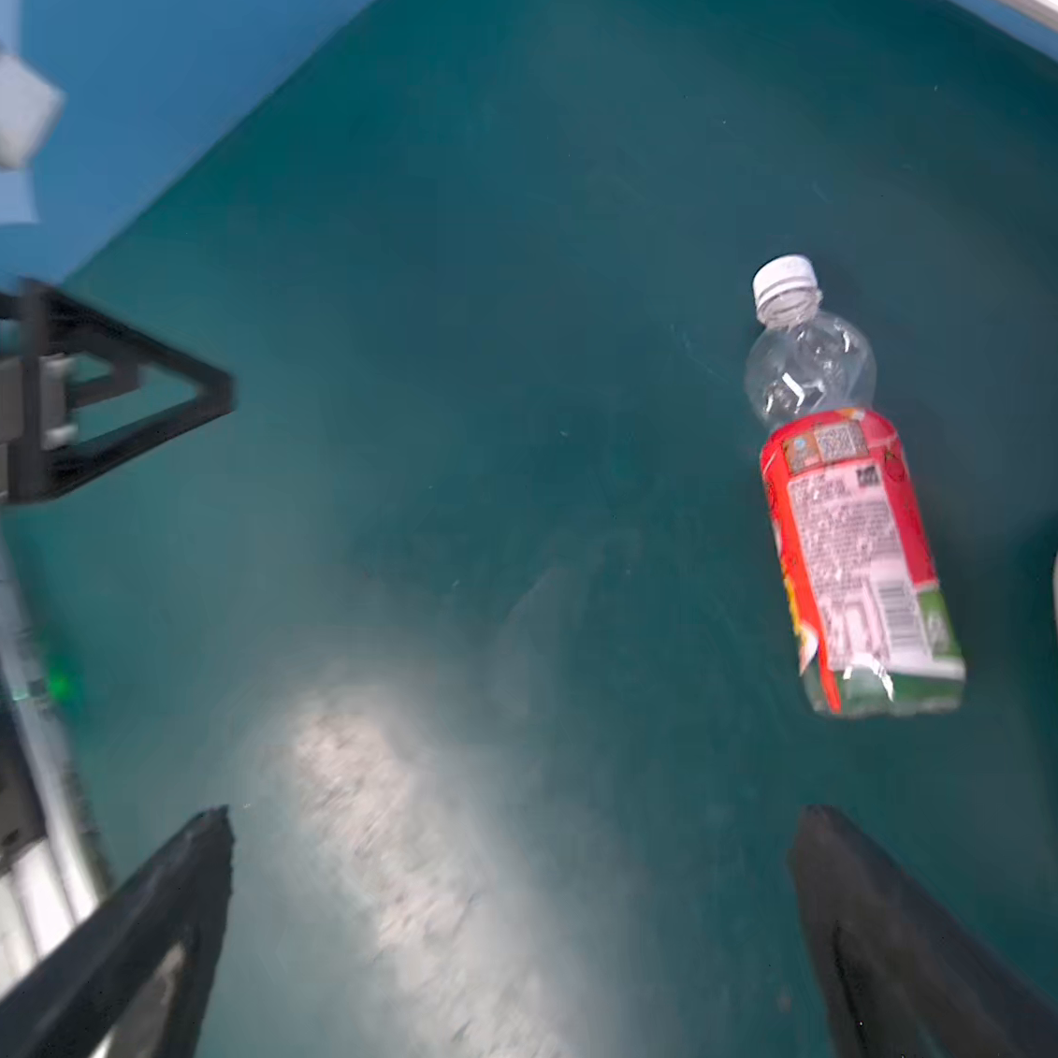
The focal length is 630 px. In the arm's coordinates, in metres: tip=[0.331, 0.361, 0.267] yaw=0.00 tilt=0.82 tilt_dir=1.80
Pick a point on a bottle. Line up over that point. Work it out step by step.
Bottle: pixel (880, 660)
Spot straight below the gripper: (612, 742)
Offset right in the picture ≈ 0.113 m
Offset up in the picture ≈ 0.032 m
Picture right, in the arm's axes = (cos(yaw), sin(yaw)) = (cos(0.00), sin(0.00)) = (1.000, 0.000)
Picture up, in the arm's axes = (-sin(yaw), cos(yaw)) = (0.000, 1.000)
Move = offset right · picture right + offset up · picture up = 0.113 · (1.000, 0.000) + 0.032 · (0.000, 1.000) = (0.113, 0.032) m
New position = tip + move = (0.331, 0.361) + (0.113, 0.032) = (0.444, 0.393) m
Distance to move = √(0.113² + 0.032²) = 0.117 m
Lined up already (within 0.02 m)? 0.117 ≥ 0.02, so no
